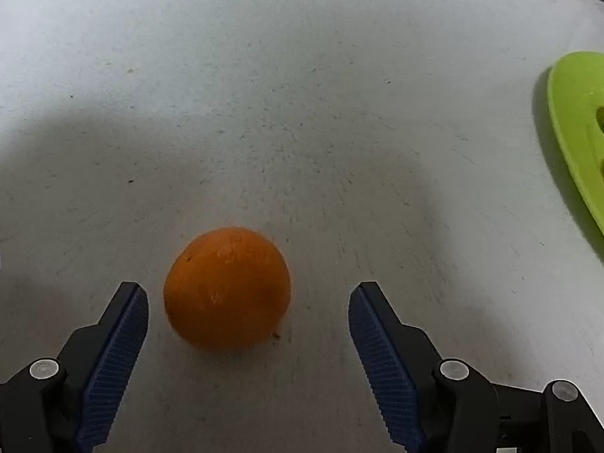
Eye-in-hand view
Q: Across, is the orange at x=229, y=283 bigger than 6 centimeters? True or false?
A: false
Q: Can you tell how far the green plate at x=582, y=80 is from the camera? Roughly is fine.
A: The green plate at x=582, y=80 has a depth from the camera of 20 centimeters.
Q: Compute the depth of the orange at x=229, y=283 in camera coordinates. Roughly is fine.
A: Along the camera's viewing axis, the orange at x=229, y=283 is 11 centimeters out.
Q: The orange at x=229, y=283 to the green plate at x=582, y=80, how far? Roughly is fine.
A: The orange at x=229, y=283 and the green plate at x=582, y=80 sit about 26 centimeters from each other.
